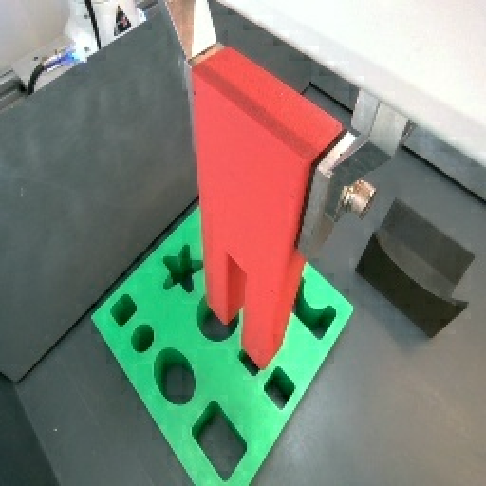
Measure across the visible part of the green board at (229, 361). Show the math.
True size ≈ 23.9 cm
Edge pixels: (114, 290), (296, 403)
Size in the image = √((296 - 114)² + (403 - 290)²) = 214 px
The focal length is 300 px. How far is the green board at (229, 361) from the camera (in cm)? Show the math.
Depth = focal length × true size / size in the image = 300 × 23.9 / 214 = 33.5 cm
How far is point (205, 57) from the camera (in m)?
0.136
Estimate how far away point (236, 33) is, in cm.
47.8
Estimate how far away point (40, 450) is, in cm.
33.8
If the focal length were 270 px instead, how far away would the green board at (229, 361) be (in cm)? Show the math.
Depth = focal length × true size / size in the image = 270 × 23.9 / 214 = 30.2 cm
